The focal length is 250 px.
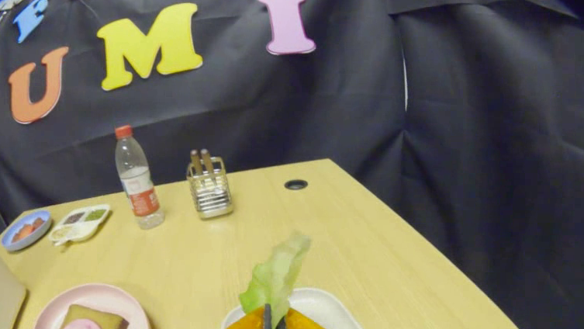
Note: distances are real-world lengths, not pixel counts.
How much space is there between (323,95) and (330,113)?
0.261 feet

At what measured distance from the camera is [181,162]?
2.541ft

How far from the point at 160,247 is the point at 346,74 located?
812 mm

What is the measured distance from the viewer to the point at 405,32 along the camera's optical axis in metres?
0.708

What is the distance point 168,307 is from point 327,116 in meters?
0.791

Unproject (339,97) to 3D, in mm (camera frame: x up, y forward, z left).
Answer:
(275, 844, -165)

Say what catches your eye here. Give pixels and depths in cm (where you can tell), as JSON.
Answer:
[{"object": "bottle", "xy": [137, 180], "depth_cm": 40.4}, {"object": "table", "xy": [401, 285], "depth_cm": 25.9}, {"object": "lettuce", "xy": [277, 273]}]

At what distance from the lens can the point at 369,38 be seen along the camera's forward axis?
2.494ft

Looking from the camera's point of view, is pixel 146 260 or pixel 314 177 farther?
pixel 314 177

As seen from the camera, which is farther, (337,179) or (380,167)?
(380,167)

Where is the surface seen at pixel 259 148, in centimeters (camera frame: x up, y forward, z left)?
(6.3, 84.5, 11.0)

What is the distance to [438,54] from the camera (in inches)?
24.24

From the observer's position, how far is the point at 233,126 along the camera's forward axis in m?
0.798

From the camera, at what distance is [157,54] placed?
0.659m

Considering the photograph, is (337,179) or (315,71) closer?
(337,179)

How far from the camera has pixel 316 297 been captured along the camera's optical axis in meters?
0.249

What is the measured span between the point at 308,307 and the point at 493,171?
63.9 cm

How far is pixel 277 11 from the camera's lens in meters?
0.692
